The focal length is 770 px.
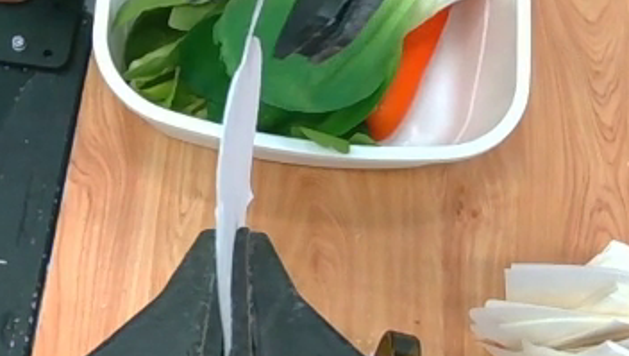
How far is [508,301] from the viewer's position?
1.446 ft

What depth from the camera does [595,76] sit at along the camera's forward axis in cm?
60.4

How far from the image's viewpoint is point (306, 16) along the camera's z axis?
120mm

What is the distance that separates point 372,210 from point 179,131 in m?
0.15

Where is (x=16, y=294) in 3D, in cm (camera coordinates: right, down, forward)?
(-18.7, 7.3, 46.6)

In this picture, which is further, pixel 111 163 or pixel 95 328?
pixel 111 163

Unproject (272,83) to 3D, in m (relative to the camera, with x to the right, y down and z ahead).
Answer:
(-0.025, -0.054, 0.438)

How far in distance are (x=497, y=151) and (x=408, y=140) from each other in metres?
0.07

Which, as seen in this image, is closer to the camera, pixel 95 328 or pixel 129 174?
pixel 95 328

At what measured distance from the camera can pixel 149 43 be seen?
0.49 m

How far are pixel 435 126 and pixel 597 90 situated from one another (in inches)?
5.47

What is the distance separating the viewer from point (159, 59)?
474 millimetres

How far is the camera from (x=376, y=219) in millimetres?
530

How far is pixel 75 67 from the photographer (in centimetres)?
52.7

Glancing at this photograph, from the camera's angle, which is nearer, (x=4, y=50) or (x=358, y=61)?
(x=358, y=61)

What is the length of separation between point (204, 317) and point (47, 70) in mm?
464

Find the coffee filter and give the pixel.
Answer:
(238, 142)

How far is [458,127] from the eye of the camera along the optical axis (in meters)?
0.55
